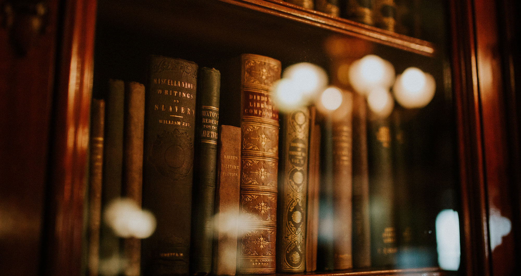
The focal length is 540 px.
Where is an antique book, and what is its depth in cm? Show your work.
Position in the image: (255, 156)
Opposite edges: (250, 55), (260, 272)
Size in pixels = √((260 - 250)² + (272 - 55)²) = 217 px
Physical size ≈ 23.6 cm
Distance = focal length · physical size / size in pixels = 540 · 23.6 / 217 = 58.7 cm
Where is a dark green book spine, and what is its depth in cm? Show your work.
Position in the image: (169, 163)
Opposite edges: (166, 274), (171, 58)
Size in pixels = √((171 - 166)² + (274 - 58)²) = 216 px
Physical size ≈ 21.3 cm
Distance = focal length · physical size / size in pixels = 540 · 21.3 / 216 = 53.2 cm
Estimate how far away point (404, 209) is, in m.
0.690
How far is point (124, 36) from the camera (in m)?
0.537
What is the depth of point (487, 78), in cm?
66.2
